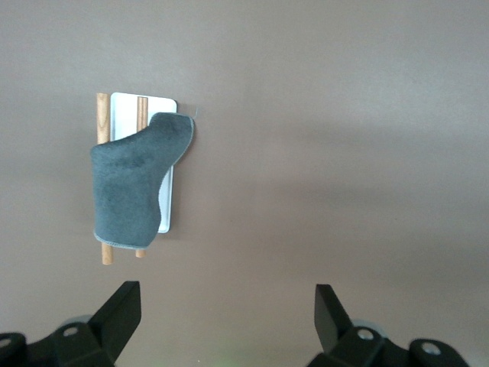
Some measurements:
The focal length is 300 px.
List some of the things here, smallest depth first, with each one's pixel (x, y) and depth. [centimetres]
- wooden dowel: [103, 113]; 37.1 cm
- wooden dowel: [142, 102]; 39.2 cm
- blue-gray cloth: [128, 173]; 39.6 cm
- white plastic tray: [124, 107]; 48.3 cm

